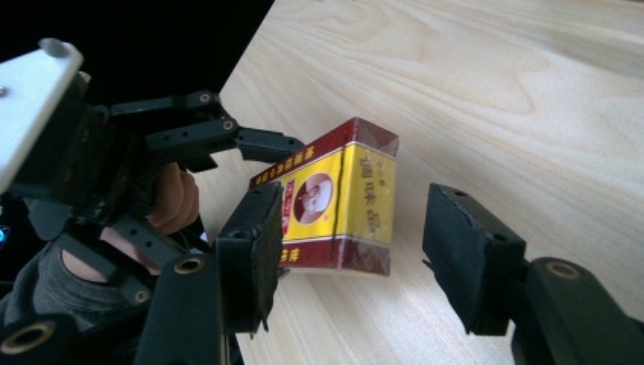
1. I'm wondering how far pixel [561, 283] is from pixel [47, 165].
A) 18.5 cm B) 39.2 cm C) 57.0 cm D) 26.9 cm
A
2. Estimate depth: pixel [353, 219].
A) 7.6 cm B) 12.0 cm
B
3. Is distance camera to pixel [313, 321] smaller than 32 cm?
A) Yes B) No
A
